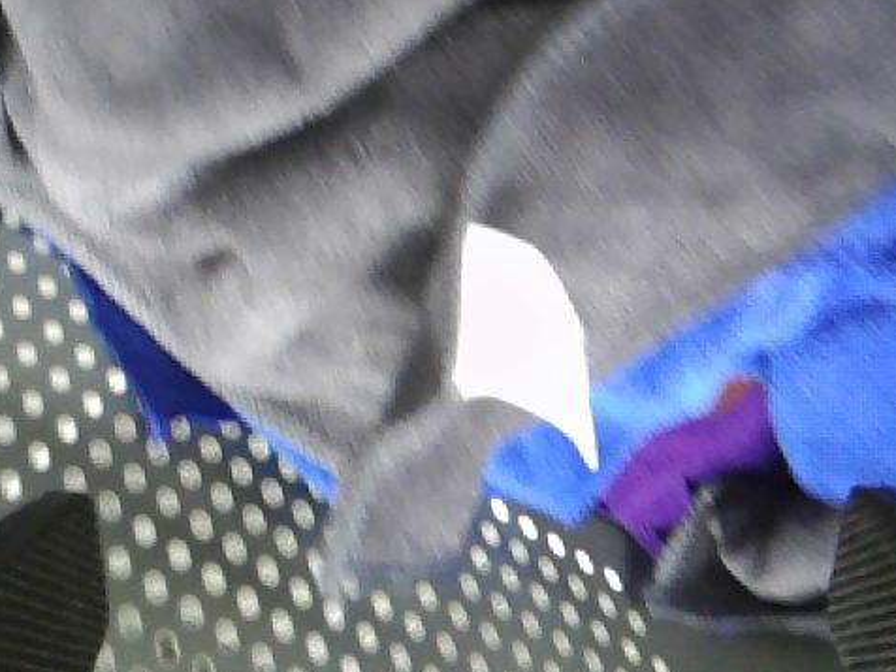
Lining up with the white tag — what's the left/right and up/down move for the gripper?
right: 0.010 m; up: 0.008 m
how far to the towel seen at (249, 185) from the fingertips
0.093 m
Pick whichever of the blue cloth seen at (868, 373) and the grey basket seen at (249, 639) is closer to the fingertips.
the blue cloth
